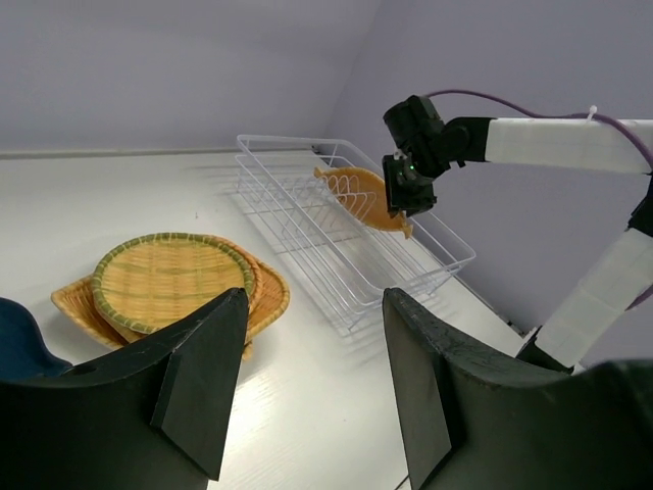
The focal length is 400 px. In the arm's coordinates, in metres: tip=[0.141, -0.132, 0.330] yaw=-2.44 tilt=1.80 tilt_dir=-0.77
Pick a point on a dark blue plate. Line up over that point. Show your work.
Dark blue plate: at (26, 357)
Going straight down, the gripper lands: below the image
Gap right in the image ≈ -0.186 m
Gap up in the image ≈ 0.133 m
Image right, in the arm's axes = (cos(yaw), sin(yaw)) = (cos(-2.44), sin(-2.44)) = (-0.764, -0.645)
Image up, in the arm's axes = (-sin(yaw), cos(yaw)) = (0.645, -0.764)
Move = gap right × image right + gap up × image up = -0.186 × (-0.764, -0.645) + 0.133 × (0.645, -0.764) = (0.228, 0.018) m
Goal = tip + move = (0.141, -0.132) + (0.228, 0.018) = (0.369, -0.114) m
Distance to move = √(0.228² + 0.018²) = 0.229 m
Lined up before the move (within 0.02 m)? 0.229 ≥ 0.02, so no
